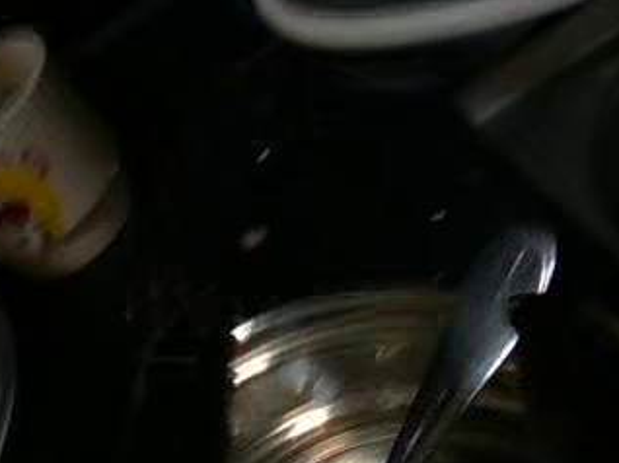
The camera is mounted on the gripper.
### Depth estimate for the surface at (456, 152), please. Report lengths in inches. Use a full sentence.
Along the camera's viewing axis, the surface at (456, 152) is 14.0 in out.

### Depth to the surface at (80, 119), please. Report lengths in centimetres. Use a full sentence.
The distance between the lens and the surface at (80, 119) is 36.2 cm.

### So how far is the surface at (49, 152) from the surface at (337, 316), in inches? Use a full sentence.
The actual distance between the surface at (49, 152) and the surface at (337, 316) is close to 6.9 in.

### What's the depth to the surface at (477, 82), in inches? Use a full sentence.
Measured from the camera, the surface at (477, 82) is 14.7 in away.

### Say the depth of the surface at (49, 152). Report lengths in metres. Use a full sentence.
Relative to the camera, the surface at (49, 152) sits at a depth of 0.344 m.

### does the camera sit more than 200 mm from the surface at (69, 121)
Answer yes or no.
yes

